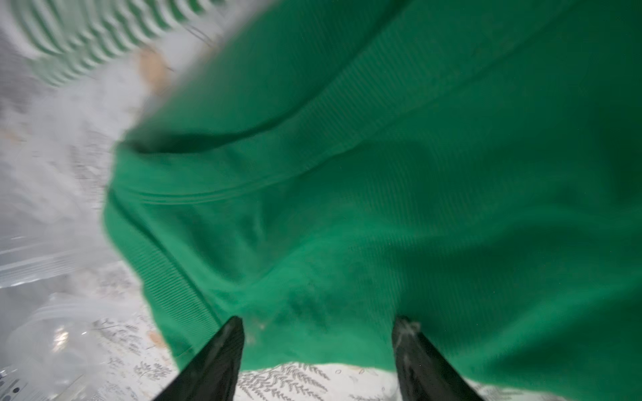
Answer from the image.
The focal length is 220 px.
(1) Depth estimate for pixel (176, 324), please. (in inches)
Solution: 5.9
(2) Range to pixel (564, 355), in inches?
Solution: 3.4
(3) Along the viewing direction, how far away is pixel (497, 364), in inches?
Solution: 3.8
